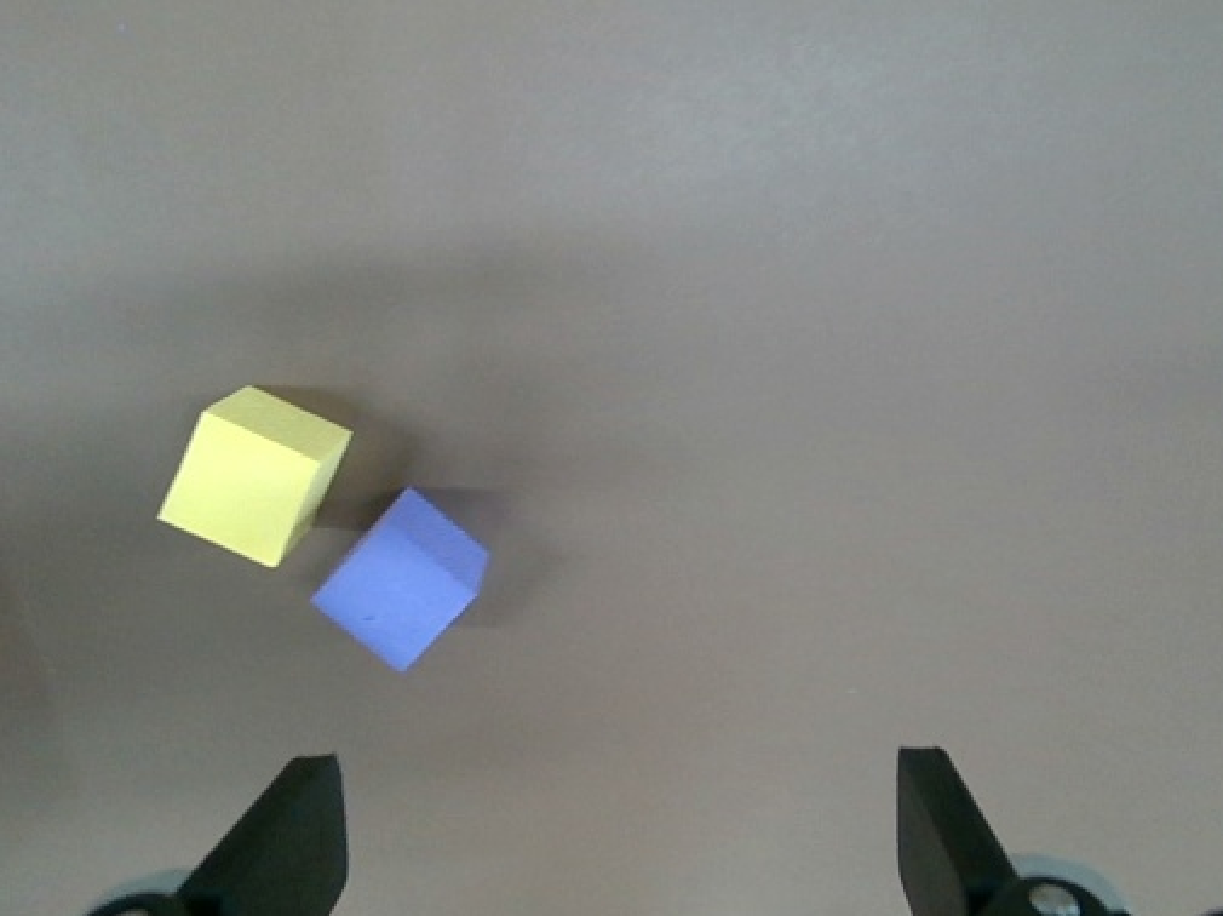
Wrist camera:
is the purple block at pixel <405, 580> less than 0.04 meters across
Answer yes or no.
no
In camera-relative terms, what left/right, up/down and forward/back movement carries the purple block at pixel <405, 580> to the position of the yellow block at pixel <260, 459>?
left 0.064 meters / up 0.062 meters / back 0.022 meters
